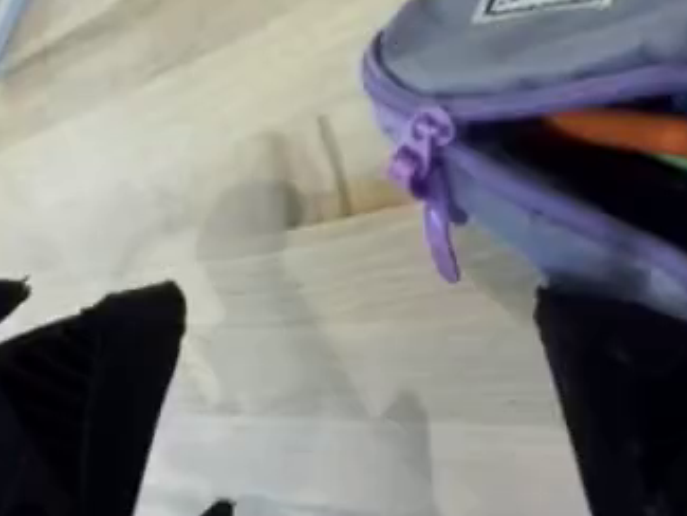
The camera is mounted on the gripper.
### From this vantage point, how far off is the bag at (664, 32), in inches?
It's roughly 6.2 in from the lens.

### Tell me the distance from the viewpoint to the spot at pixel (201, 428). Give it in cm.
43.9 cm from the camera.

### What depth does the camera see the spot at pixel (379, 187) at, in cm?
32.2 cm, roughly.

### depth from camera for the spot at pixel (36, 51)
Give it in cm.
Depth: 47.5 cm.

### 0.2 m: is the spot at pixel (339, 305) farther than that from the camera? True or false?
true

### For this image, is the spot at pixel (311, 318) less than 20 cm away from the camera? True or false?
false

